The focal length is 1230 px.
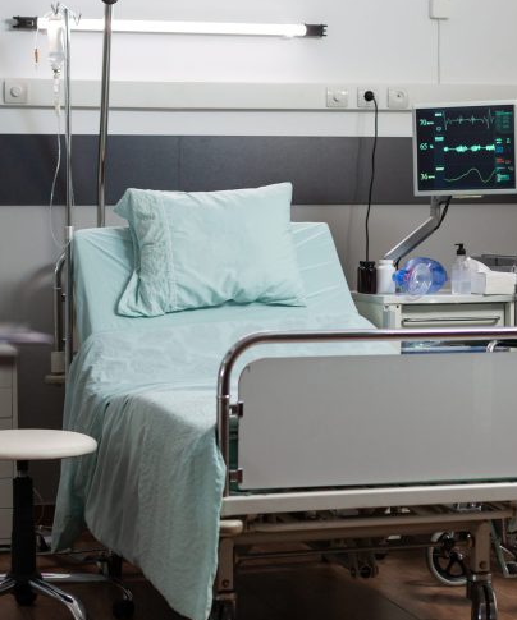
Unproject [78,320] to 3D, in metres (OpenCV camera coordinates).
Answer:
(-0.62, 0.04, 4.23)

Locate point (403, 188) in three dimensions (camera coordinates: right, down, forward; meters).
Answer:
(0.61, -0.51, 5.14)

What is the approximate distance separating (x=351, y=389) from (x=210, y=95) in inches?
87.3

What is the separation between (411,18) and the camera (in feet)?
16.7

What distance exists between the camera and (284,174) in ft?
16.4

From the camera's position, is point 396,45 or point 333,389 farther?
point 396,45

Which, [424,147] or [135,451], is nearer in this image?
[135,451]

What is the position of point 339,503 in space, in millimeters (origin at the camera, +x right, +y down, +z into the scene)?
(196, 466, 2950)

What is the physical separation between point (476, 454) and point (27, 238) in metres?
2.31

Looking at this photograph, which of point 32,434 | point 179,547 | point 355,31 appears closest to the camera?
point 179,547

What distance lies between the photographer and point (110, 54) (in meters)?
4.69

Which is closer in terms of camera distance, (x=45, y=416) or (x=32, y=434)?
(x=32, y=434)

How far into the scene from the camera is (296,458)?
2.94 metres

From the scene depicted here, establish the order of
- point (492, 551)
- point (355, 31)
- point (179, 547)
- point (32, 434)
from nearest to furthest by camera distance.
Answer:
point (179, 547), point (32, 434), point (492, 551), point (355, 31)

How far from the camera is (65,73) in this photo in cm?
441

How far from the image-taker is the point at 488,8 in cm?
519

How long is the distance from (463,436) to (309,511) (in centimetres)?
44

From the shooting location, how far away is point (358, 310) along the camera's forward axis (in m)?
4.69

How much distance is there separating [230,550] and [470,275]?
193 cm

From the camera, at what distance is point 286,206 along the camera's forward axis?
14.8 feet

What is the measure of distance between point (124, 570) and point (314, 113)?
2038mm

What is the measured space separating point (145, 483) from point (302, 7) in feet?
8.12

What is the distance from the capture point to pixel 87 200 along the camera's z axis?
15.8 feet
